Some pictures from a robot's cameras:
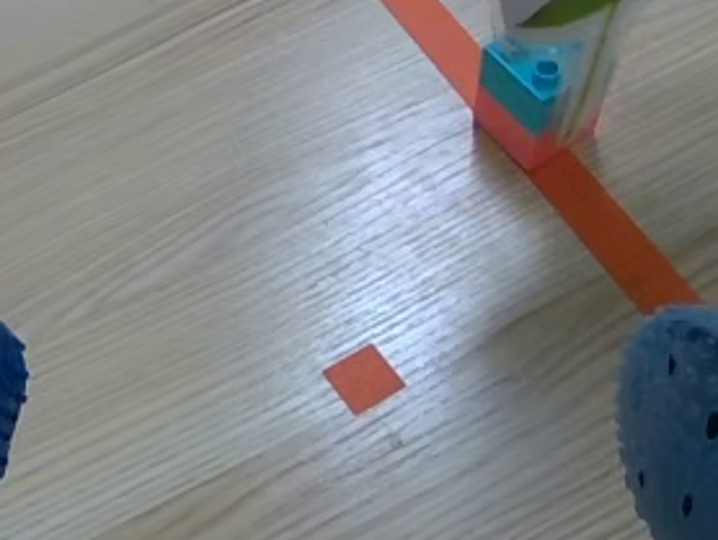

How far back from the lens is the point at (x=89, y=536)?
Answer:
The point at (x=89, y=536) sits about 12.4 inches away.
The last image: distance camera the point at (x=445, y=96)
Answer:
15.8 inches or so.
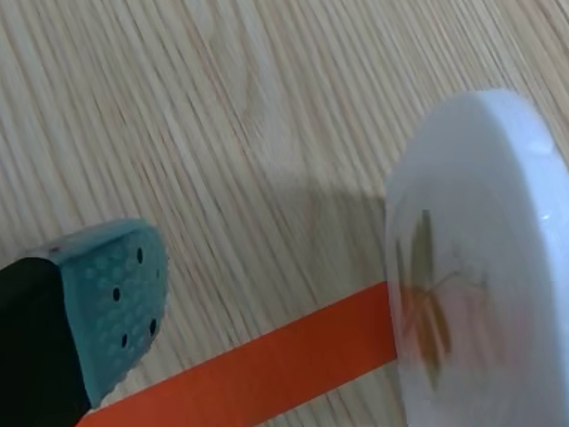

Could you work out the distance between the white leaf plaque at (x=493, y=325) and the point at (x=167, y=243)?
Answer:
Somewhere around 3.9 inches.
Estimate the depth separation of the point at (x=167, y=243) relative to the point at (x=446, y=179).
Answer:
About 2.7 inches further away.
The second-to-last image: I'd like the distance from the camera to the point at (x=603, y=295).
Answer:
Roughly 14.0 inches from the viewpoint.
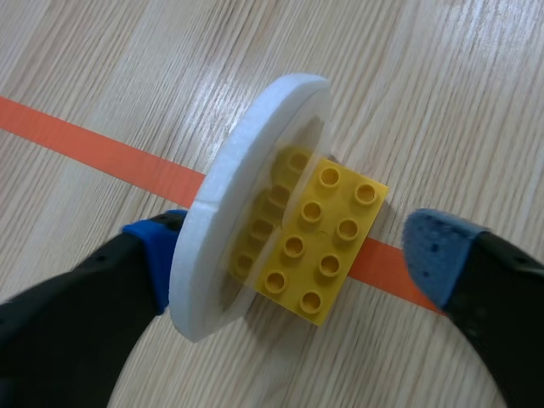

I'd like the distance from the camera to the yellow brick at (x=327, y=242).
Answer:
Depth: 5.5 inches.
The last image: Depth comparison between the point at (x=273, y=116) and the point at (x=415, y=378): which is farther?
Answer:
The point at (x=415, y=378) is farther.
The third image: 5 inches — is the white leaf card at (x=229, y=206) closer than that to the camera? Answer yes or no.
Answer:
yes
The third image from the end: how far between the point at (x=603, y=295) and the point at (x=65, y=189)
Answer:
Close to 7.9 inches.
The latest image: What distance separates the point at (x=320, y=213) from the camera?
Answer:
5.6 inches from the camera.
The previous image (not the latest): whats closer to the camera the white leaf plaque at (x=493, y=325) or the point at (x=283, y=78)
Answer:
Pretty sure it's the white leaf plaque at (x=493, y=325).
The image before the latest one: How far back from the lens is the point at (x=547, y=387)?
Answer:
2.8 inches.
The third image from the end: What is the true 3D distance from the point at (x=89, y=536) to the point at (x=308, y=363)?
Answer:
They're about 3.6 inches apart.
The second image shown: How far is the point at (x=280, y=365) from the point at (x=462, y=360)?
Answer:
About 2.6 inches.
